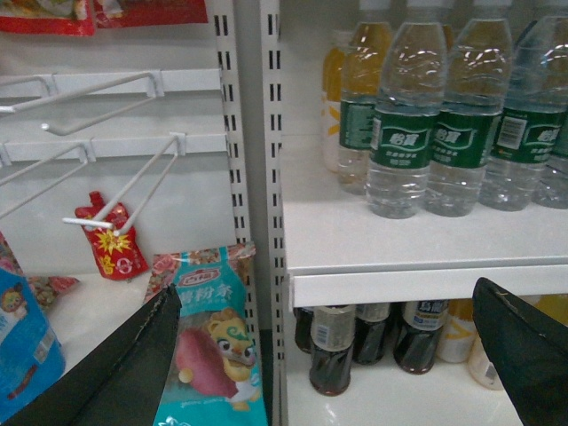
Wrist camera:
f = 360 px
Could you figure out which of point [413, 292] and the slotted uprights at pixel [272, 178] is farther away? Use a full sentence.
Between point [413, 292] and the slotted uprights at pixel [272, 178], the more distant from the lens is the slotted uprights at pixel [272, 178].

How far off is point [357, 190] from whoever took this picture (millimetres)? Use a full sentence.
From the viewpoint of this photo, point [357, 190] is 456 millimetres away.

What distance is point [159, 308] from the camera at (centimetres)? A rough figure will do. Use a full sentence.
Point [159, 308] sits 9 centimetres from the camera.

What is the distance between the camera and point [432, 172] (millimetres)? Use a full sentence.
Point [432, 172] sits 391 millimetres from the camera.

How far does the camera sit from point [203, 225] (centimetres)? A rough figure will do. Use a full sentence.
From the lens, point [203, 225] is about 69 centimetres away.

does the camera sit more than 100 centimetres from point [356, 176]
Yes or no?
No.

